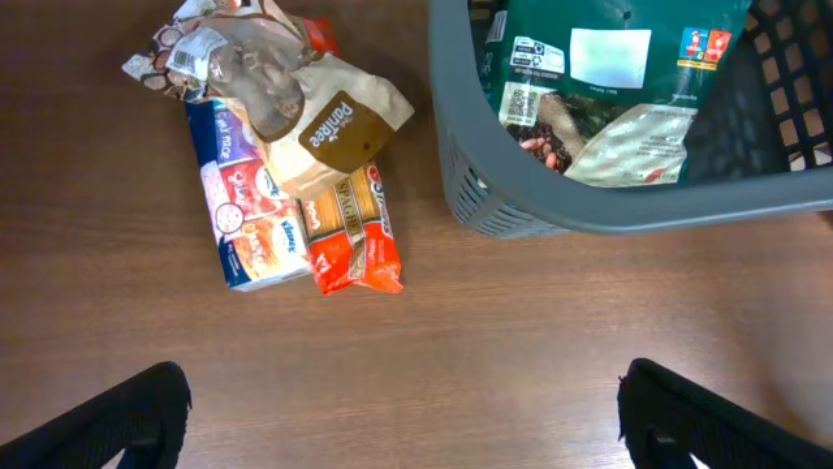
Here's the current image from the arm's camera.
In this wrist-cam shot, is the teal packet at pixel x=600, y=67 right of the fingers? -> yes
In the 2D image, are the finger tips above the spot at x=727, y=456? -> yes
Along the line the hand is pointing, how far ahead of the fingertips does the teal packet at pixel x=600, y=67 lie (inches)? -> 12in
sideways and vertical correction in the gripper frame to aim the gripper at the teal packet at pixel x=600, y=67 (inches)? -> 6in to the right / 2in up
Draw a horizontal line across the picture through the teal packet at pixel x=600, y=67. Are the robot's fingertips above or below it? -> below
